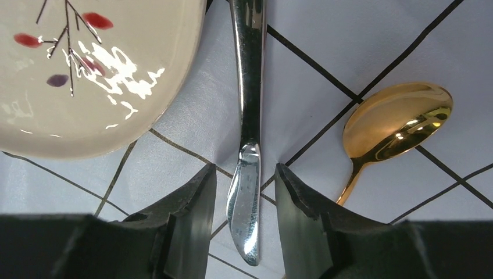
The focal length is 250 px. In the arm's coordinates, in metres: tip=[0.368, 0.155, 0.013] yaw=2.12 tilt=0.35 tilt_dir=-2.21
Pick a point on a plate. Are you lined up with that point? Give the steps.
Plate: pixel (96, 57)
Where the gripper would land: (245, 168)
Gap right in the image ≈ -0.073 m
Gap up in the image ≈ 0.062 m
Image right, in the arm's axes = (cos(yaw), sin(yaw)) = (cos(2.12), sin(2.12)) = (-0.522, 0.853)
Image up, in the arm's axes = (-sin(yaw), cos(yaw)) = (-0.853, -0.522)
Move = gap right × image right + gap up × image up = -0.073 × (-0.522, 0.853) + 0.062 × (-0.853, -0.522) = (-0.015, -0.095) m
Target = tip + move = (0.368, 0.155) + (-0.015, -0.095) = (0.353, 0.060) m
Distance to move = √((-0.015)² + (-0.095)²) = 0.096 m
Lined up (within 0.02 m)? 0.096 ≥ 0.02, so no
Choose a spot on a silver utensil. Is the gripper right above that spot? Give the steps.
Silver utensil: pixel (245, 206)
Where the gripper would land: (245, 168)
Gap right in the image ≈ 0.000 m
Gap up in the image ≈ -0.028 m
Image right, in the arm's axes = (cos(yaw), sin(yaw)) = (cos(2.12), sin(2.12)) = (-0.522, 0.853)
Image up, in the arm's axes = (-sin(yaw), cos(yaw)) = (-0.853, -0.522)
Move = gap right × image right + gap up × image up = 0.000 × (-0.522, 0.853) + (-0.028) × (-0.853, -0.522) = (0.024, 0.015) m
Target = tip + move = (0.368, 0.155) + (0.024, 0.015) = (0.392, 0.170) m
Distance to move = √(0.024² + 0.015²) = 0.028 m
Lined up (within 0.02 m)? 0.028 ≥ 0.02, so no
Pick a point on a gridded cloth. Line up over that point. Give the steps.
Gridded cloth: pixel (352, 46)
Where the gripper would land: (245, 168)
Gap right in the image ≈ 0.047 m
Gap up in the image ≈ 0.070 m
Image right, in the arm's axes = (cos(yaw), sin(yaw)) = (cos(2.12), sin(2.12)) = (-0.522, 0.853)
Image up, in the arm's axes = (-sin(yaw), cos(yaw)) = (-0.853, -0.522)
Move = gap right × image right + gap up × image up = 0.047 × (-0.522, 0.853) + 0.070 × (-0.853, -0.522) = (-0.084, 0.004) m
Target = tip + move = (0.368, 0.155) + (-0.084, 0.004) = (0.284, 0.159) m
Distance to move = √((-0.084)² + 0.004²) = 0.084 m
Lined up before the move (within 0.02 m)? 0.084 ≥ 0.02, so no
